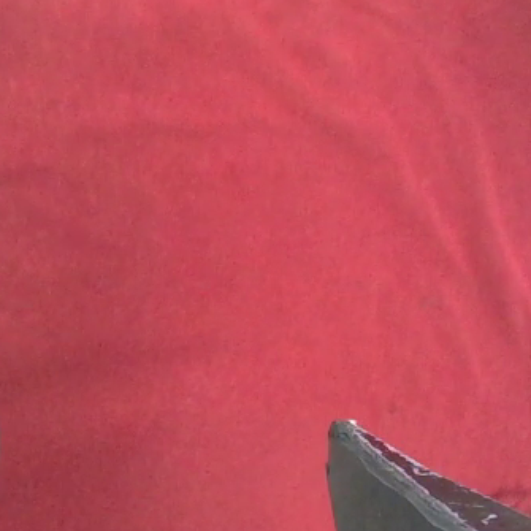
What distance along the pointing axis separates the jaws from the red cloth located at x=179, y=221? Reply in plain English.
Roughly 17.7 centimeters.
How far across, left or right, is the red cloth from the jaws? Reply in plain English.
About 0.2 centimeters right, I think.
